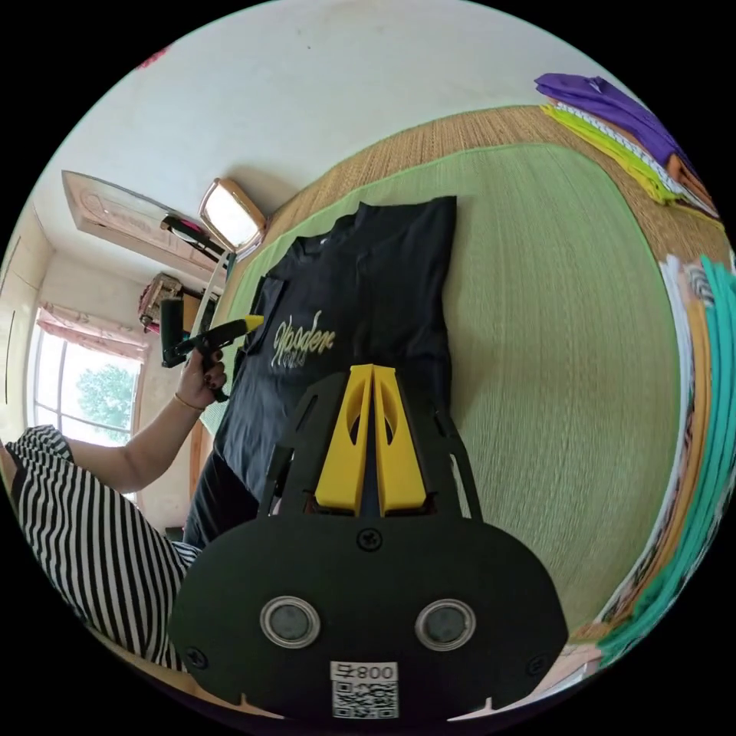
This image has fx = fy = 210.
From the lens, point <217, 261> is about one hundred twenty-six centimetres away.
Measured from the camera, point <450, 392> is twenty-three centimetres away.
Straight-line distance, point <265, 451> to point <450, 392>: forty centimetres.
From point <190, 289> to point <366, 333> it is three hundred twelve centimetres.
